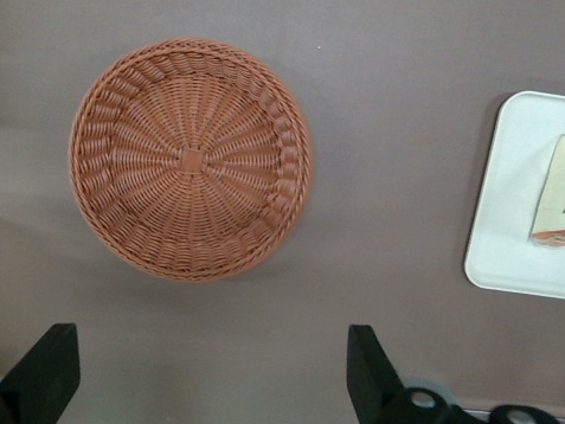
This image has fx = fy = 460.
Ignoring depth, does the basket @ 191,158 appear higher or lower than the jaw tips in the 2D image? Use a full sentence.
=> In the 2D image, the basket @ 191,158 appears higher than the jaw tips.
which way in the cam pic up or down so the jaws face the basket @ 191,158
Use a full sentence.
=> To point straight at the basket @ 191,158, the robot's hand shifts in its camera picture up.
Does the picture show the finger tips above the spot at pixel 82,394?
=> Yes.
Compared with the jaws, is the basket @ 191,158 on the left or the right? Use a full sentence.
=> To reach the basket @ 191,158, the hand has to go left.
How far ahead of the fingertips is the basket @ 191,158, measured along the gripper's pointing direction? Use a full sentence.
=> The axial distance from the jaws to the basket @ 191,158 is 43.7 centimetres.
